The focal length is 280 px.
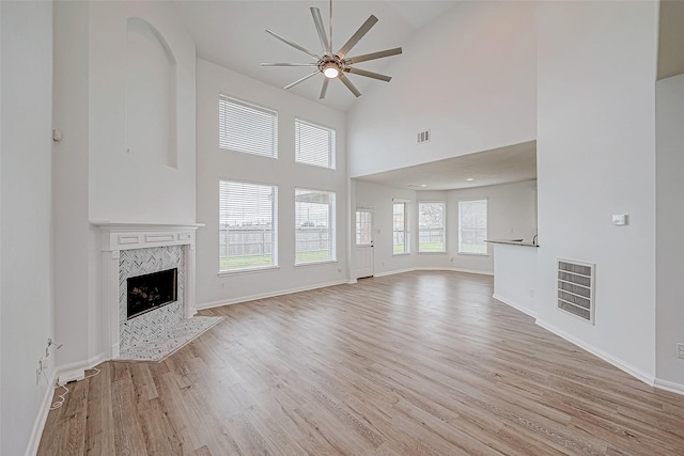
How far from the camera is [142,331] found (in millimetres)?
3547

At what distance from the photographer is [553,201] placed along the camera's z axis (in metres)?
3.65

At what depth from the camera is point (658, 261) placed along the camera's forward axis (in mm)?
2385

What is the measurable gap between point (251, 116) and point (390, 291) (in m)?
4.69

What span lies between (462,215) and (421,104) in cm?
460

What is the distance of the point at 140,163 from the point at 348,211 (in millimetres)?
4555

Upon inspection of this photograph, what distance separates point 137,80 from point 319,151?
3797 mm

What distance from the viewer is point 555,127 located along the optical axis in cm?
354

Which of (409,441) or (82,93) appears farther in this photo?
(82,93)

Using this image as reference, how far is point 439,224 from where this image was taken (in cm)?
930

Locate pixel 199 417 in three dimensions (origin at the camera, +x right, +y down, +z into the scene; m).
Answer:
(-1.04, 1.38, 2.04)

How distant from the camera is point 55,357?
260 centimetres

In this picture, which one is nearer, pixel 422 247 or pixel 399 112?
pixel 399 112

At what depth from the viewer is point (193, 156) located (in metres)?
4.60

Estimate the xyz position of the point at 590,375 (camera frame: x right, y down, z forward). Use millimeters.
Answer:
(2303, 1367, 2590)

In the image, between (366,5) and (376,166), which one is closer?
(366,5)

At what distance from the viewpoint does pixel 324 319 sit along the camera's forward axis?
4.25m

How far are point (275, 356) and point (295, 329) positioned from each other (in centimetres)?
82

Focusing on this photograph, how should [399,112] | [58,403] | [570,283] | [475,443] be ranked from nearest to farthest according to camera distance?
[475,443] < [58,403] < [570,283] < [399,112]

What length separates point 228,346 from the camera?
3.31m

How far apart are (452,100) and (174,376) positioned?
18.3 ft

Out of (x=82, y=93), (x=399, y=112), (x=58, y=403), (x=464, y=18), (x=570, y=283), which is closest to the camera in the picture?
(x=58, y=403)

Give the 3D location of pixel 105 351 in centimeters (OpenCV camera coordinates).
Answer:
(-252, 132, 297)
